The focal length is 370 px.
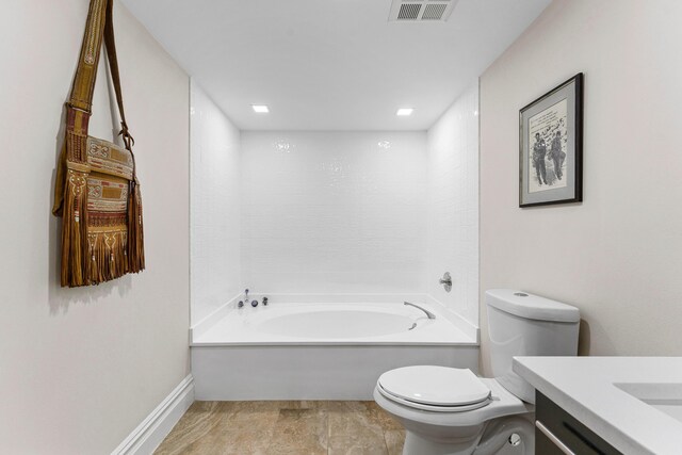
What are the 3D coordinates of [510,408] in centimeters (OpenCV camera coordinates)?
(71, 76, 154)

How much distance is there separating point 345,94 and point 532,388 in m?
2.16

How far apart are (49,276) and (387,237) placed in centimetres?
285

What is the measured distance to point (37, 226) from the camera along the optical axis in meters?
1.21

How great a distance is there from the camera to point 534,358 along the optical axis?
3.09 feet

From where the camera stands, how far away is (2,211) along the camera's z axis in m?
1.08

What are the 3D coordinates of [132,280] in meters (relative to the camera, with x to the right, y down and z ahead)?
(-0.99, 0.25, 1.75)

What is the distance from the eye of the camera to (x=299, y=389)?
2.50 meters

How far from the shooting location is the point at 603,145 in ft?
4.47

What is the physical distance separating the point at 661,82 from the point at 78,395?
2.25 meters

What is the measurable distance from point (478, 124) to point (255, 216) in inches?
88.2

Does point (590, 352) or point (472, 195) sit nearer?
point (590, 352)

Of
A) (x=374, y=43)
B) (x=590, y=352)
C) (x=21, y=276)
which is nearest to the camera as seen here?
(x=21, y=276)

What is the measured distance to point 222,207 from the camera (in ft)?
10.3

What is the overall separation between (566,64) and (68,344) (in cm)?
226

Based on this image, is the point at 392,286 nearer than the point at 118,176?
No

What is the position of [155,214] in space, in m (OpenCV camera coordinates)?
(-0.99, -0.07, 1.97)

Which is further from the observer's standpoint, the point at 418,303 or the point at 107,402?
the point at 418,303

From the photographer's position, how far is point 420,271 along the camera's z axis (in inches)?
145

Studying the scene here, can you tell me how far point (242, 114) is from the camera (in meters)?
3.18

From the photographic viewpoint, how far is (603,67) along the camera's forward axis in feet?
4.45

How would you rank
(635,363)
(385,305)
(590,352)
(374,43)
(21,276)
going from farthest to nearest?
(385,305) → (374,43) → (590,352) → (21,276) → (635,363)

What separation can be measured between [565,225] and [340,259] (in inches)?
92.2
